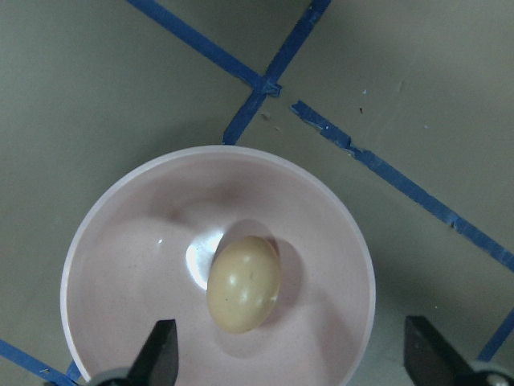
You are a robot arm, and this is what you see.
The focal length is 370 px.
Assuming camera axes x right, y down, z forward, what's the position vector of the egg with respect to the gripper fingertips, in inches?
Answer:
(-0.8, -0.5, 1.6)
